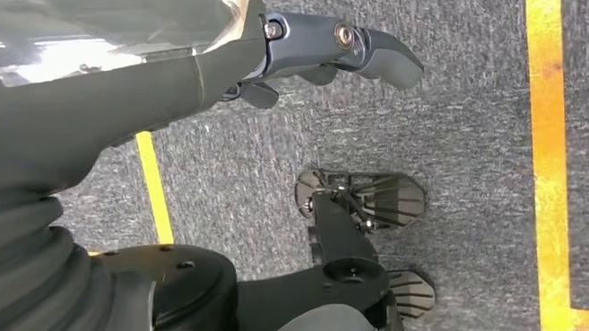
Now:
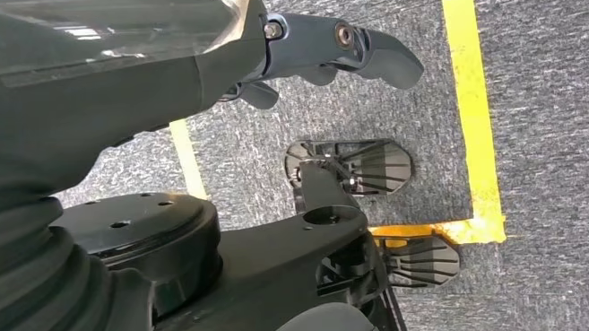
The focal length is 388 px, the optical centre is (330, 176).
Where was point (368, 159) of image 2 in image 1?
[381, 192]
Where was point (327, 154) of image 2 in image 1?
[340, 185]
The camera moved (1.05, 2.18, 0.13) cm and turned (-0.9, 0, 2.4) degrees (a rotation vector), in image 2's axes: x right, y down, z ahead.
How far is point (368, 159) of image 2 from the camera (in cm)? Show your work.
Same point in image 1: (381, 192)
Lens distortion: small
Corrected for the turn = (381, 192) rotated by (0.9, 0, -2.4) degrees = (381, 184)
Disparity in y = 184 - 159 = 25 px
Pixels from centre = 184 - 176 = 8 px
Depth = (focal length × move down - pixels from centre × move ahead) / disparity = (388 × 2.18 - 8 × 0.13) / 25 = (845.84 - 1.04) / 25 = 844.8 / 25 = 33.8 cm
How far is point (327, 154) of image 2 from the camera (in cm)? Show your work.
Same point in image 1: (340, 185)
Lens distortion: small
Corrected for the turn = (340, 185) rotated by (0.9, 0, -2.4) degrees = (340, 178)
Disparity in y = 178 - 154 = 24 px
Pixels from centre = 178 - 176 = 2 px
Depth = (focal length × move down - pixels from centre × move ahead) / disparity = (388 × 2.18 - 2 × 0.13) / 24 = (845.84 - 0.26) / 24 = 845.58 / 24 = 35.2 cm
